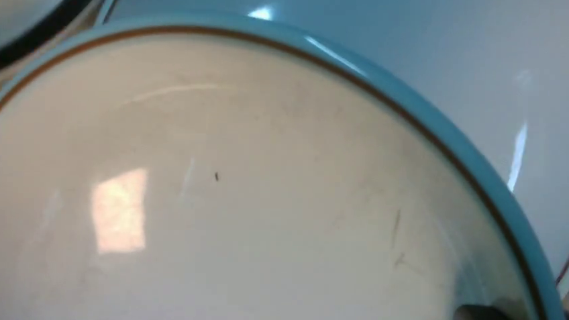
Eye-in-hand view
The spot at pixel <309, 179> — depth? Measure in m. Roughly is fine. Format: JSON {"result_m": 0.12}
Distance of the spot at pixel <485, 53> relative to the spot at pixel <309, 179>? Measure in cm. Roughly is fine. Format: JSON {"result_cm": 11}
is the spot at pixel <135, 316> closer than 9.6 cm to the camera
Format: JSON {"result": false}
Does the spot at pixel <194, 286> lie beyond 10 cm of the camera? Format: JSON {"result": true}
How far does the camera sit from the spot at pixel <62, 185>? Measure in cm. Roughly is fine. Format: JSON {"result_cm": 13}
